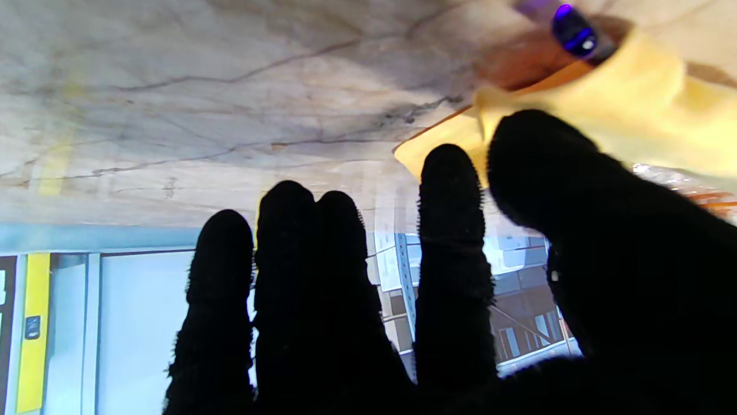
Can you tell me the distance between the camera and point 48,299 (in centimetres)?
31.3

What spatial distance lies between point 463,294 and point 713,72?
0.098 meters

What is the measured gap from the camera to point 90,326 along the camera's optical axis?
1.063ft

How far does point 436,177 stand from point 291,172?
0.335 ft

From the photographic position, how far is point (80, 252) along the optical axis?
1.096 ft

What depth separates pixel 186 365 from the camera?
0.306 ft

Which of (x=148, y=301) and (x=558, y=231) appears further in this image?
(x=148, y=301)

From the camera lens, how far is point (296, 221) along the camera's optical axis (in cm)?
10.3

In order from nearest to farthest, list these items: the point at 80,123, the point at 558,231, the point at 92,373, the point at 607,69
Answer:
the point at 558,231 < the point at 607,69 < the point at 80,123 < the point at 92,373

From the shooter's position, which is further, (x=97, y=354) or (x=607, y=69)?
(x=97, y=354)

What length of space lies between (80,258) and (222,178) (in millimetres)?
262

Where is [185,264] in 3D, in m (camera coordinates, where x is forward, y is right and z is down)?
(0.379, -0.207, 0.064)

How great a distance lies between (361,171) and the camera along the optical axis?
0.185m

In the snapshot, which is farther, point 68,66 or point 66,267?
point 66,267

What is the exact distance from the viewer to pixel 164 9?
0.067m

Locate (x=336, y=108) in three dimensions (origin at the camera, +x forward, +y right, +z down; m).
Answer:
(0.113, -0.011, -0.033)

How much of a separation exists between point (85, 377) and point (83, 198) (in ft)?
0.662

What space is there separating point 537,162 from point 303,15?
0.192ft

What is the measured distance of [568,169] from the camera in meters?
0.067

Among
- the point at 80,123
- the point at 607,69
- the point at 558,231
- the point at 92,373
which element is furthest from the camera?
the point at 92,373

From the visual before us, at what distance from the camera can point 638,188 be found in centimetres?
6.0

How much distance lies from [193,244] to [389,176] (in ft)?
0.957

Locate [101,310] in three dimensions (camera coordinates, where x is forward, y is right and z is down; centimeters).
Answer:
(33.2, -26.8, 10.3)
